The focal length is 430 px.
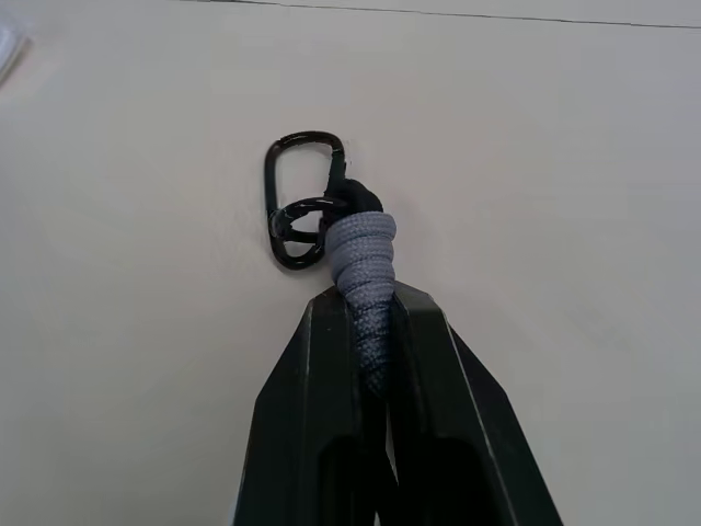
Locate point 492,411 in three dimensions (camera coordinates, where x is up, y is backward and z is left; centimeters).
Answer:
(-2.1, -6.1, -2.1)

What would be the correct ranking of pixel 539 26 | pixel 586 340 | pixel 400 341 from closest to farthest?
1. pixel 400 341
2. pixel 586 340
3. pixel 539 26

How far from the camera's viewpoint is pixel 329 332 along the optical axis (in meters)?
0.068

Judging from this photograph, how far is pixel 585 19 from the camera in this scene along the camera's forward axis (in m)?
0.164

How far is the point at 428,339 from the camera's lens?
0.068 meters

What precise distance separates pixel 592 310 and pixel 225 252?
97 mm

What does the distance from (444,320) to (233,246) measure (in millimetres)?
73

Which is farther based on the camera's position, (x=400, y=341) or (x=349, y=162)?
(x=349, y=162)

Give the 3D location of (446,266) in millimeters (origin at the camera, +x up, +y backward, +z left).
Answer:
(-1, -112, -27)

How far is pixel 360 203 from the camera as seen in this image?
10.0 centimetres

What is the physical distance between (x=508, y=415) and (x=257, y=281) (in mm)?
75

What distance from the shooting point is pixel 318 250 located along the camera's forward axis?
0.378 ft

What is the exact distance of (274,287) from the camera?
0.379 ft

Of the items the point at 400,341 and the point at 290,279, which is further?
the point at 290,279

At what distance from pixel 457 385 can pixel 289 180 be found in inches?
3.49

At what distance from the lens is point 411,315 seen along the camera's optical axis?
72 mm

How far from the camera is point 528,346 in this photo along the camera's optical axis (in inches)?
3.99
